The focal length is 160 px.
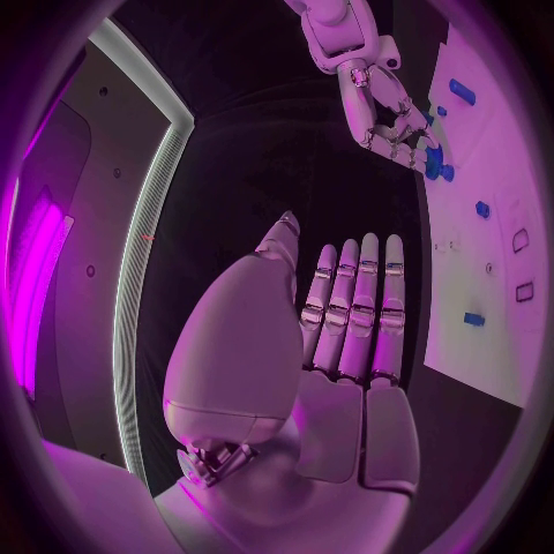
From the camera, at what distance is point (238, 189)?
0.771 meters

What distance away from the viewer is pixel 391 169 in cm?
52.5

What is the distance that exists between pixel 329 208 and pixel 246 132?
0.766 m

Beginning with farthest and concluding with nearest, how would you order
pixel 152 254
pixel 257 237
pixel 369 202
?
pixel 152 254 → pixel 257 237 → pixel 369 202

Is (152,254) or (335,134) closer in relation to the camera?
(335,134)

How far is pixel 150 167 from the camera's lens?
98.1 cm

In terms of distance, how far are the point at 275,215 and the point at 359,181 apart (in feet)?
1.239

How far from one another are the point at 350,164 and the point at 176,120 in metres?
1.650

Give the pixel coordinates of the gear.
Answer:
(439, 167)

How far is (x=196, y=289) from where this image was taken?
2.422 ft

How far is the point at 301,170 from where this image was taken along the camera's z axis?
661mm

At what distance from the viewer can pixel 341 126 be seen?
65.1 centimetres

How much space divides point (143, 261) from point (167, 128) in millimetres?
1055

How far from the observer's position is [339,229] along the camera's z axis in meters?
0.551

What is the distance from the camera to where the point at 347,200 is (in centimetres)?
56.3

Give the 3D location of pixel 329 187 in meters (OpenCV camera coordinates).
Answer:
(0.208, -0.299, 0.599)

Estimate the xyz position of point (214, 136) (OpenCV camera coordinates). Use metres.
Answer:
(-0.532, -0.917, 1.029)

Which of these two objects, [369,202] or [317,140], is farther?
[317,140]
